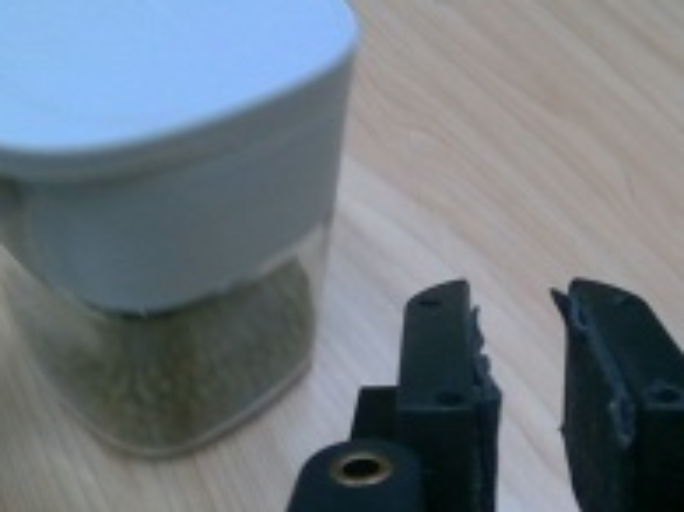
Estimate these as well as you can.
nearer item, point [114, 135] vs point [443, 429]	point [443, 429]
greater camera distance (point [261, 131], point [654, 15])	point [654, 15]
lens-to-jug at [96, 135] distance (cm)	13.6
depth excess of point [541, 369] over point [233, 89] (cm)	10.3
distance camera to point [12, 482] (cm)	21.0
